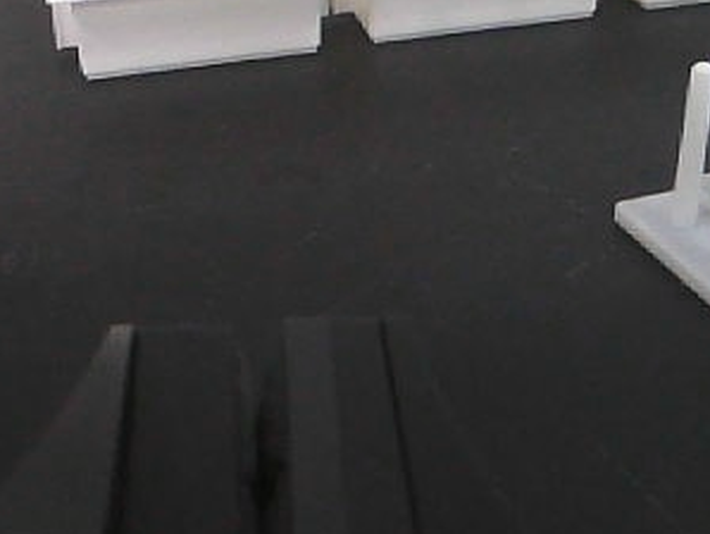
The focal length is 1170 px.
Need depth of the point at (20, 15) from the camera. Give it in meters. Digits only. 0.707
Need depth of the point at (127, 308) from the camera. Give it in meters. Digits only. 0.447
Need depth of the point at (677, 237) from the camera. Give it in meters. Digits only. 0.467
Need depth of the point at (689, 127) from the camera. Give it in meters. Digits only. 0.452
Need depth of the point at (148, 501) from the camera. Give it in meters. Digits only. 0.091
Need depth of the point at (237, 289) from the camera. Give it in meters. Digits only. 0.457
